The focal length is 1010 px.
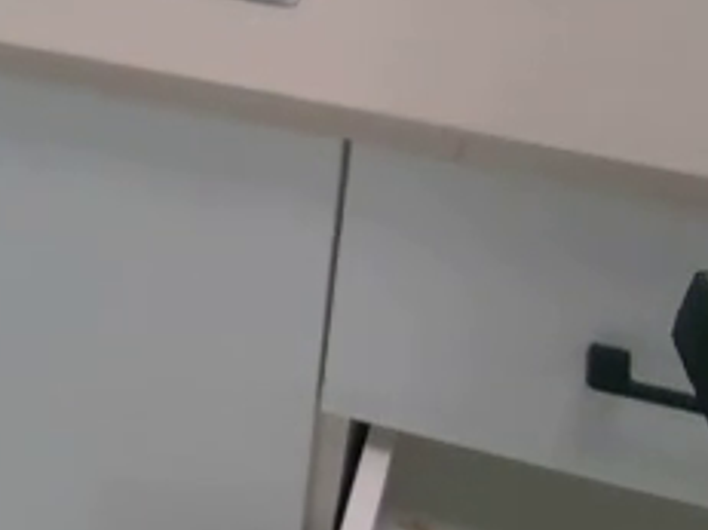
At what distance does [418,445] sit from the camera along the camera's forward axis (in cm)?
79.6

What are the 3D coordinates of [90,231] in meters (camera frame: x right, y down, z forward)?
(-0.139, -0.018, 0.517)

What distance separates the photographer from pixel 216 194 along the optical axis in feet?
1.568

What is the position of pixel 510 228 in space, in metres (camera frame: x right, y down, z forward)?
(0.065, -0.015, 0.452)

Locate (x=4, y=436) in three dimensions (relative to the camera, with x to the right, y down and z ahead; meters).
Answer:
(-0.252, 0.122, 0.692)

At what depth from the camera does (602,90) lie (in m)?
0.431

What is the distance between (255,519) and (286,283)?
0.247m

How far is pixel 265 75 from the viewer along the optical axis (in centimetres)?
41.0

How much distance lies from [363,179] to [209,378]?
0.198 metres

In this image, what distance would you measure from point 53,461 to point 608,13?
0.471 m

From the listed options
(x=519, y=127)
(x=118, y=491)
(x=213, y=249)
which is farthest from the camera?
(x=118, y=491)

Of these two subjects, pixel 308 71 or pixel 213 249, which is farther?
pixel 213 249

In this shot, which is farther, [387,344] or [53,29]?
[387,344]

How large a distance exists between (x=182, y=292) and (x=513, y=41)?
0.213 meters

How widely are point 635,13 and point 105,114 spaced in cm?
24.2

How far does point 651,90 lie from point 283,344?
23.1cm

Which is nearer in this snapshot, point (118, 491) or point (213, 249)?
point (213, 249)

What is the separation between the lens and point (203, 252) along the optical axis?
20.13 inches

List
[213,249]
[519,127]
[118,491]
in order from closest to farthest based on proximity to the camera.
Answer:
[519,127] < [213,249] < [118,491]

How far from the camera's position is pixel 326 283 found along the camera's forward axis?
1.678ft

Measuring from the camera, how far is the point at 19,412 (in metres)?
0.664

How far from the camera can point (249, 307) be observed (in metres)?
0.539

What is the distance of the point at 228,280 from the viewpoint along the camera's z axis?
52.4 centimetres
